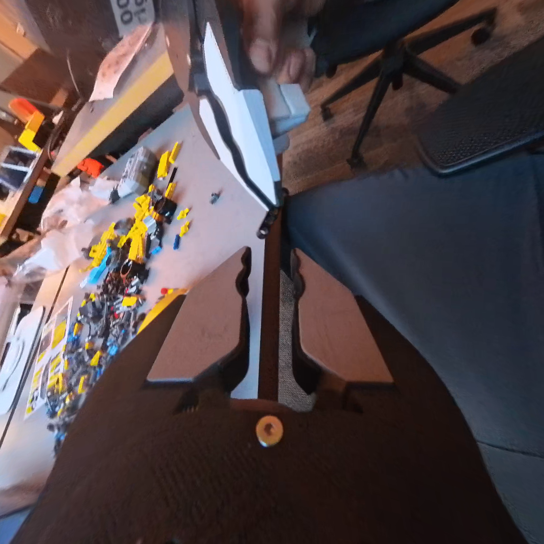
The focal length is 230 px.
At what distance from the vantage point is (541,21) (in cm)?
79.9

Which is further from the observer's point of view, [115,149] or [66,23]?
[115,149]

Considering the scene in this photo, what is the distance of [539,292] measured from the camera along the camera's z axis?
163mm

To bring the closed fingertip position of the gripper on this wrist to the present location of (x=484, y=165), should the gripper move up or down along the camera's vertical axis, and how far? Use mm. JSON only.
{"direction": "up", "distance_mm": 79}

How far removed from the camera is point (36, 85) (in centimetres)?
69.2

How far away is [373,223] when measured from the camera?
0.794 ft

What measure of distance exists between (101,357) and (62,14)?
356mm

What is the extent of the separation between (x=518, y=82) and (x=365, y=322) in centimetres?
26.3

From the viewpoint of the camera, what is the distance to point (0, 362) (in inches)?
22.40

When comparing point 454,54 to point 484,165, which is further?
point 454,54

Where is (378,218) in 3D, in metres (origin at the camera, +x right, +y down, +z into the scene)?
(0.112, -0.056, 0.241)

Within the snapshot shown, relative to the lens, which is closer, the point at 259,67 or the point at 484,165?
the point at 259,67

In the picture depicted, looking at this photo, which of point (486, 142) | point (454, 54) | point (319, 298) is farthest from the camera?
point (454, 54)

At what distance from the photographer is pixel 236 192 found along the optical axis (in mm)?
290

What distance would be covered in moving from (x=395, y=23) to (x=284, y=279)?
0.813 meters

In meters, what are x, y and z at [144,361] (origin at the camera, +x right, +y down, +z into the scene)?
(-0.038, 0.027, 0.068)

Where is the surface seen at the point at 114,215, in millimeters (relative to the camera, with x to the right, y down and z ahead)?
(-348, -124, 503)

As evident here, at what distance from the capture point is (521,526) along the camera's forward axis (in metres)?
0.144

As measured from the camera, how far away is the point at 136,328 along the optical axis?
310 mm

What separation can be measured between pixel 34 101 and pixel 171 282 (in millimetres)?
851

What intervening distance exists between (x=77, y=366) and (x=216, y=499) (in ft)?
1.426

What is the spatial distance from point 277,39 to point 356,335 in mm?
172

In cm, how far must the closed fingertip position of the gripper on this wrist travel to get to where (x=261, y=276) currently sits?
7.4

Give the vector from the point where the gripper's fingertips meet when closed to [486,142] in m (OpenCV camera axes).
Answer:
(0.180, -0.093, 0.039)

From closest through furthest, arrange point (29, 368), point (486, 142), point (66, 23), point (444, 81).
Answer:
point (66, 23)
point (486, 142)
point (29, 368)
point (444, 81)

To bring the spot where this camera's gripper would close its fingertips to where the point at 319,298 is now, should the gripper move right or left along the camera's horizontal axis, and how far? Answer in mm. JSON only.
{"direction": "right", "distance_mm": 20}

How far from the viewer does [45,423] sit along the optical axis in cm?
36.4
